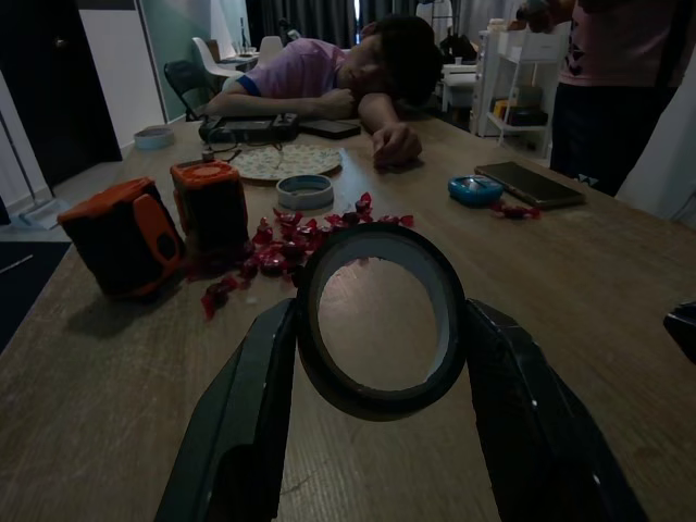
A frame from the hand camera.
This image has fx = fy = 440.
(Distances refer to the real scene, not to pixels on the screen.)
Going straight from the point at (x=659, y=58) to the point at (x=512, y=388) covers forty-four inches.
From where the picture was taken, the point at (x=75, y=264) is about eighteen inches away.
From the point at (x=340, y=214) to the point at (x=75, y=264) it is twelve inches.
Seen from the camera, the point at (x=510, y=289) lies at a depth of fifteen inches.
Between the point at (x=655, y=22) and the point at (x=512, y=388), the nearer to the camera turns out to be the point at (x=512, y=388).
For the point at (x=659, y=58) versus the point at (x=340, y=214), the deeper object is the point at (x=659, y=58).
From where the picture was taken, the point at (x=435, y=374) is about four inches away.
